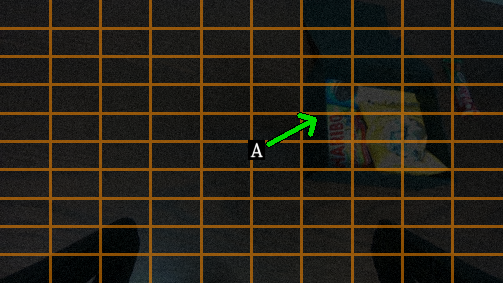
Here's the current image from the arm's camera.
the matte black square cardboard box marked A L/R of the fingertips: right
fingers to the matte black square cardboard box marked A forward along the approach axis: 303 millimeters
